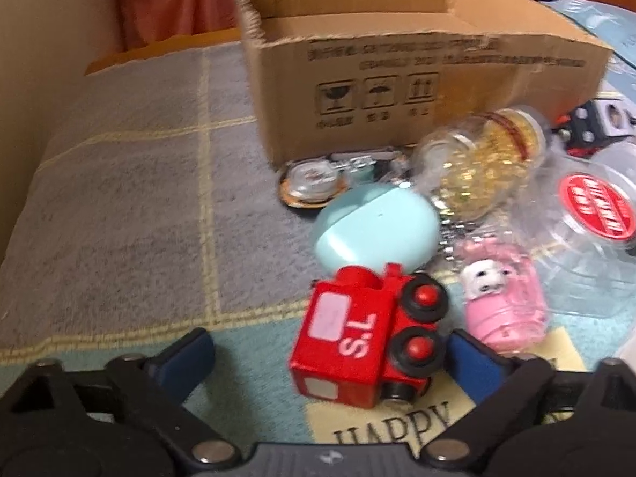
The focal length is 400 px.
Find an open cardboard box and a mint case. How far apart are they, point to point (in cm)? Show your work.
Open cardboard box: at (416, 56), depth ≈ 18.8 cm
Mint case: at (378, 228), depth ≈ 16.8 cm
Gap in the image plane ≈ 9.3 cm
Depth gap = 18.8 - 16.8 = 2.0 cm
Distance = sqrt(gap in the image plane^2 + depth gap^2) = sqrt(9.3^2 + 2.0^2) = 9.5 cm
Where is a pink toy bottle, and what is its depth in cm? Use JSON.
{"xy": [502, 303], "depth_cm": 14.4}
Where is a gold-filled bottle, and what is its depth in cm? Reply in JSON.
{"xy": [486, 163], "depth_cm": 17.3}
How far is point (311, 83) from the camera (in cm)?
18.5
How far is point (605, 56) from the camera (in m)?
0.213
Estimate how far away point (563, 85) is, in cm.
22.6
